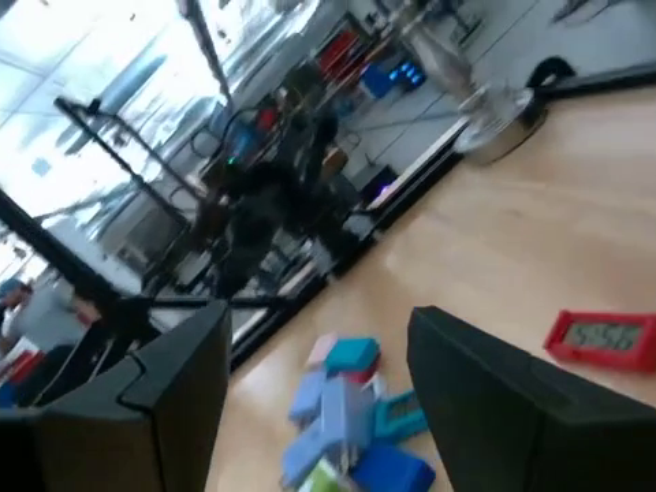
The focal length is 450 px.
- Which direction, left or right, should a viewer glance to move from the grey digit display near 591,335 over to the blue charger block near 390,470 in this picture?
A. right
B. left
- B
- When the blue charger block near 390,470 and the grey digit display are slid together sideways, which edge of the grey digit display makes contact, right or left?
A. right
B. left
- B
